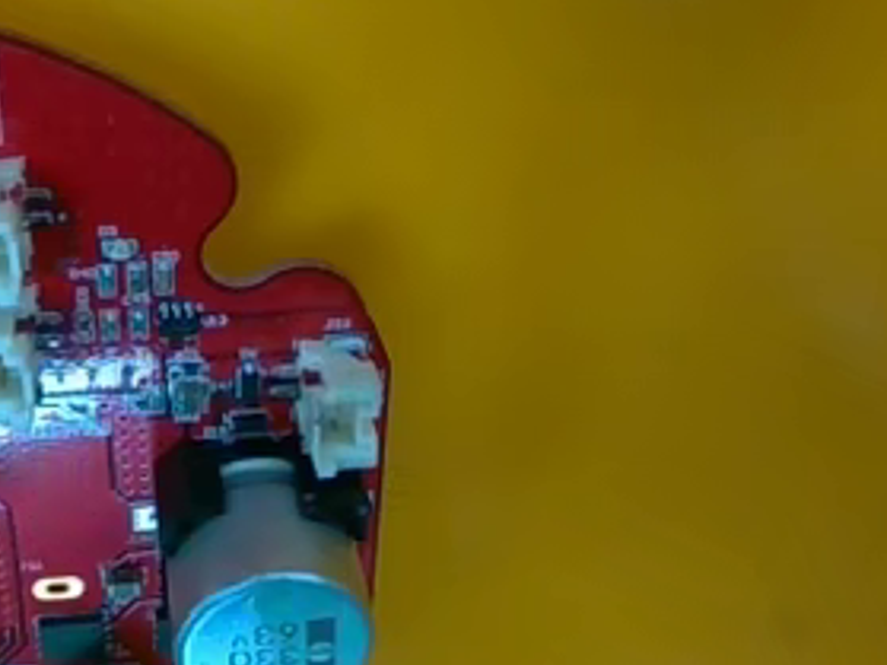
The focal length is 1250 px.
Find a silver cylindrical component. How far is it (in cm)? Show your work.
Location: (259, 609)
Edge pixels: (168, 599), (361, 574)
Apparent size = √((361 − 168)² + (599 − 574)²) = 195 px
Real size ≈ 1.5 cm
Distance = focal length × real size ÷ apparent size = 1250 × 1.5 ÷ 195 = 9.6 cm
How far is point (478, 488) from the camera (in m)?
0.123
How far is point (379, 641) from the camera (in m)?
0.128
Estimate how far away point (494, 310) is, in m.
0.116
